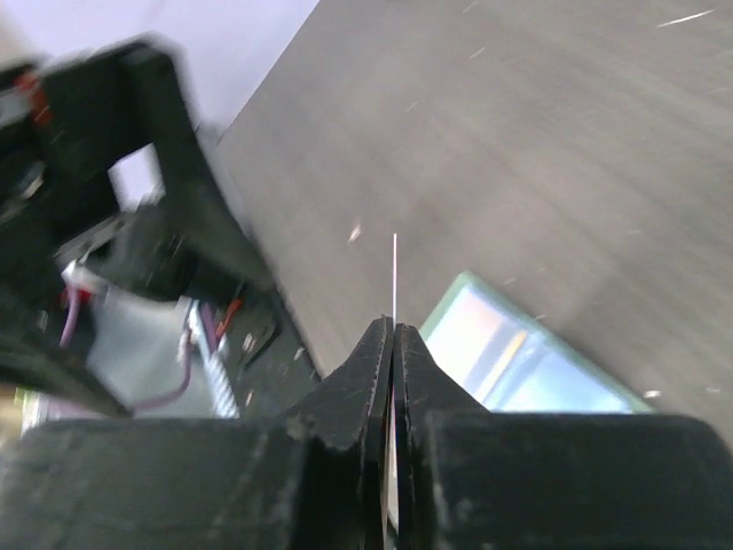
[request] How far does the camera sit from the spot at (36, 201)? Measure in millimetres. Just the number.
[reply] 226
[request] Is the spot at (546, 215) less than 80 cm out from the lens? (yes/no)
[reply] Yes
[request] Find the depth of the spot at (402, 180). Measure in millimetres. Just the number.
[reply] 435
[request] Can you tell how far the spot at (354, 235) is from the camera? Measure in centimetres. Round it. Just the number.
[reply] 46
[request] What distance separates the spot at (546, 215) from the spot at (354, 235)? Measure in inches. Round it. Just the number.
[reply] 7
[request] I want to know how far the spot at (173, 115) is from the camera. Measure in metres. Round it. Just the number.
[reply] 0.24
